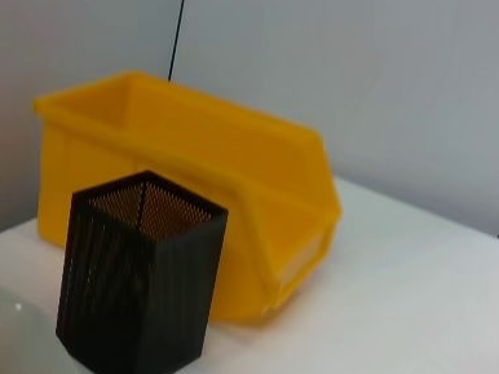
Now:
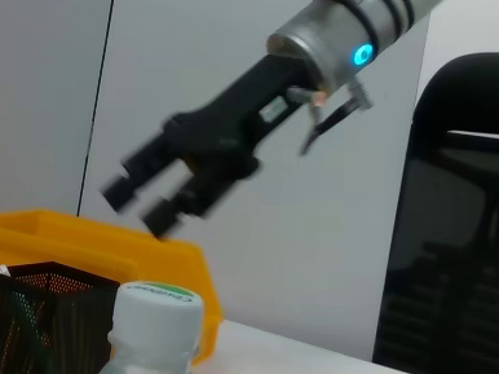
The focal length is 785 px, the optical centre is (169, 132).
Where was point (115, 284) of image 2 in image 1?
[223, 212]
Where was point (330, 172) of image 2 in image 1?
[480, 17]
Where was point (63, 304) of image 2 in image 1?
[163, 251]
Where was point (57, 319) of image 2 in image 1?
[155, 267]
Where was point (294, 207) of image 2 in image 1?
[429, 56]
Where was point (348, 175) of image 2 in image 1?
out of view
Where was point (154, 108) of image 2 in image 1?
out of view
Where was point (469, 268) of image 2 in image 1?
out of view
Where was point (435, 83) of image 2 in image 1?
out of view
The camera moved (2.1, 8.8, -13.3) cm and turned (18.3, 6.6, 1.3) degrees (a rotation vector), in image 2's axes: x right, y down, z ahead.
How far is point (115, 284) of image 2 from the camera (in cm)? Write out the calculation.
Match in image 1: (223, 212)
Lens distortion: small
With the camera's turn undone = (223, 212) rotated by (-18.3, -6.6, -1.3) degrees = (137, 483)
Disparity in y = 483 - 284 = 199 px
Pixels from centre = 483 - 132 = 351 px
Depth = (focal length * move down - pixels from centre * move ahead) / disparity = (785 * 8.8 - 351 * (-13.3)) / 199 = (6908 - (-4668.3)) / 199 = 11576.3 / 199 = 58.2 cm
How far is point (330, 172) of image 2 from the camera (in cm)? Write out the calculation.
Match in image 1: (480, 17)
Lens distortion: small
With the camera's turn undone = (480, 17) rotated by (-18.3, -6.6, -1.3) degrees = (380, 264)
Disparity in y = 264 - 172 = 92 px
Pixels from centre = 264 - 132 = 132 px
Depth = (focal length * move down - pixels from centre * move ahead) / disparity = (785 * 8.8 - 132 * (-13.3)) / 92 = (6908 - (-1755.6)) / 92 = 8663.6 / 92 = 94.2 cm
